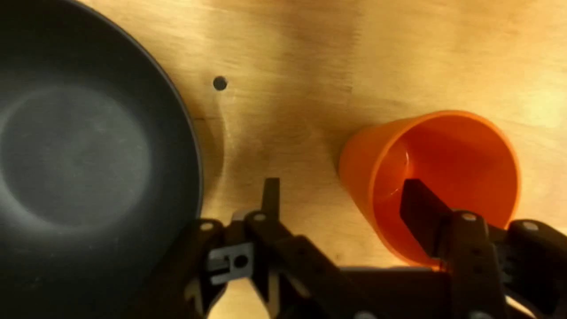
[INFO] dist pixel column 457, row 172 to pixel column 395, row 194 (m): 0.051
[INFO] pixel column 457, row 172 camera distance (m): 0.194
[INFO] pixel column 349, row 228 depth estimate (m): 0.239
[INFO] pixel column 251, row 148 distance from viewpoint (m): 0.222
[INFO] measured depth of pixel column 440, row 302 (m): 0.083
[INFO] measured depth of pixel column 216, row 73 (m): 0.212
[INFO] point-to-point distance pixel column 216, row 73–pixel column 251, row 148 (m): 0.054
